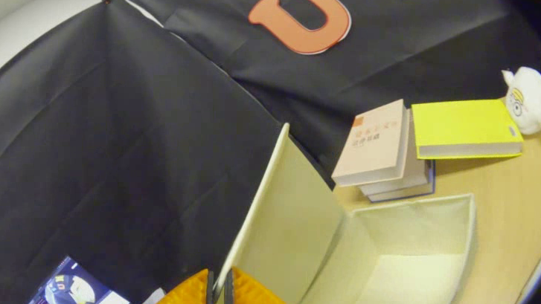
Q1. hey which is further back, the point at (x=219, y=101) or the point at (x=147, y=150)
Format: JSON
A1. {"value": "point at (x=219, y=101)"}

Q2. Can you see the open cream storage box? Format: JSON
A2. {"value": true}

